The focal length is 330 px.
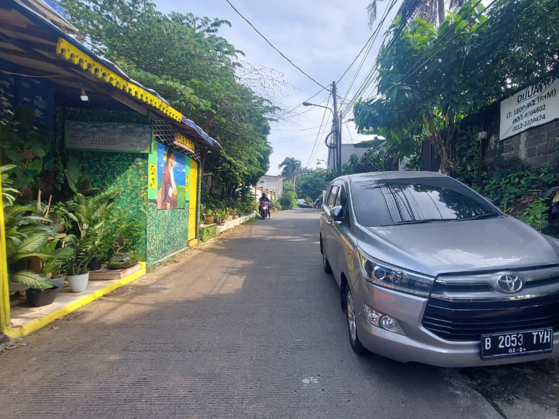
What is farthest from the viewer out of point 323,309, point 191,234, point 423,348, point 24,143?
point 191,234

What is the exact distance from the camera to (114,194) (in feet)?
17.4

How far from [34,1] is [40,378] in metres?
3.65

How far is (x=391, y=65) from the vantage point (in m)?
6.95

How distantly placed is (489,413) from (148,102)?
516cm

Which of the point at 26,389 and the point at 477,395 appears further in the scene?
the point at 26,389

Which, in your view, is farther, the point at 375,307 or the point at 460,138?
the point at 460,138

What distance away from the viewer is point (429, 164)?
9.46 metres

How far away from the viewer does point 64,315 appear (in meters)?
4.19

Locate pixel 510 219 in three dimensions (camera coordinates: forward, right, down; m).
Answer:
(2.97, 2.22, 0.10)

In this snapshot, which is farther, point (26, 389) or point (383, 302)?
point (26, 389)

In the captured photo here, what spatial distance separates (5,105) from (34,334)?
122 inches

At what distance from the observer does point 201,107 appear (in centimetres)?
831

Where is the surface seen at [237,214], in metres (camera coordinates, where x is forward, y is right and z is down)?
(15.83, -1.90, 0.24)

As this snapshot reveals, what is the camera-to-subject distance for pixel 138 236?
19.9ft

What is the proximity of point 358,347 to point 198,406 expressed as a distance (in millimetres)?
1320

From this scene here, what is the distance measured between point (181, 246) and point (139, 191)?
7.82 feet

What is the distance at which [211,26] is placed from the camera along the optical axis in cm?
1040

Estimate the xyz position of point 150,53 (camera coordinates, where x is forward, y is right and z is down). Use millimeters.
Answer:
(8936, -3262, -3997)

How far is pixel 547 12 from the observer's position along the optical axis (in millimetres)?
4833

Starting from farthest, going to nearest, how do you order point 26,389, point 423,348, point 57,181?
point 57,181
point 26,389
point 423,348

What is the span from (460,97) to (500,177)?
1.81 metres

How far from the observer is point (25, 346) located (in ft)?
11.2
